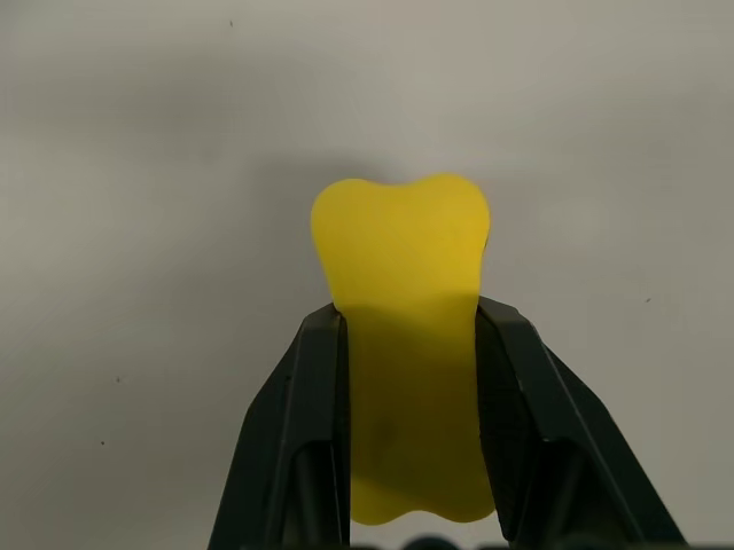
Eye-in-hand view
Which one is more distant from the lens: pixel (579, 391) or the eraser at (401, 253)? the eraser at (401, 253)
